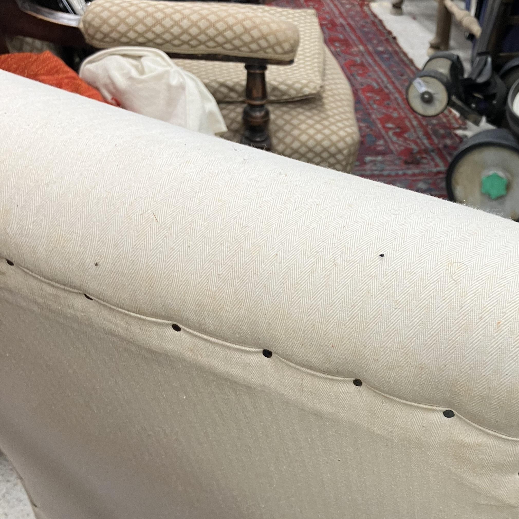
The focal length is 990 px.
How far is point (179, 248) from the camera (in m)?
0.96
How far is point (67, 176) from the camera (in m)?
0.99
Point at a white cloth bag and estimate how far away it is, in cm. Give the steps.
Location: (153, 87)
Endpoints: (87, 58), (226, 124)
Apparent size = √((226 - 87)² + (124 - 58)²) = 154 px
Actual size ≈ 29.5 cm
Depth = focal length × actual size / apparent size = 990 × 29.5 / 154 = 189.6 cm
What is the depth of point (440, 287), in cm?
90.8
